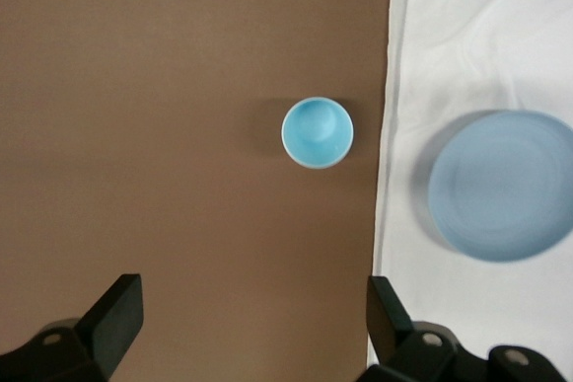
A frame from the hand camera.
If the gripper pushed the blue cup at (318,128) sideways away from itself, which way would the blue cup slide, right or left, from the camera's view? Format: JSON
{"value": "right"}
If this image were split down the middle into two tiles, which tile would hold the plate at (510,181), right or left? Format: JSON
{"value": "right"}
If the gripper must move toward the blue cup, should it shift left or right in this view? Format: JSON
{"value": "right"}
